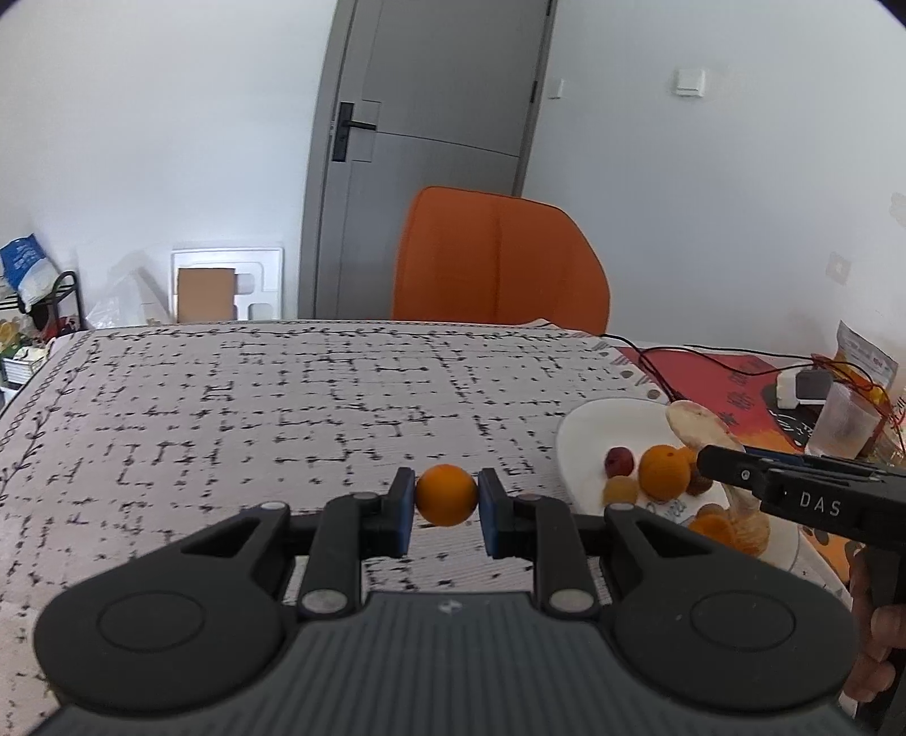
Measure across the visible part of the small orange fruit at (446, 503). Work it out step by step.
True size ≈ 2.0 cm
Edges: (446, 464), (446, 526)
Size in the image = 526 - 464 = 62 px
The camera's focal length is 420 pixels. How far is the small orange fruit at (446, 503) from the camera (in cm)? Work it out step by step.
Depth = focal length × true size / size in the image = 420 × 2.0 / 62 = 13.5 cm
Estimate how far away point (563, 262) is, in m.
0.83
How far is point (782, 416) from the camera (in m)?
0.48
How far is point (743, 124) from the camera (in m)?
0.68
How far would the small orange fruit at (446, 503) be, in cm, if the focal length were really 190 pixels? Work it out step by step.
Depth = focal length × true size / size in the image = 190 × 2.0 / 62 = 6.1 cm
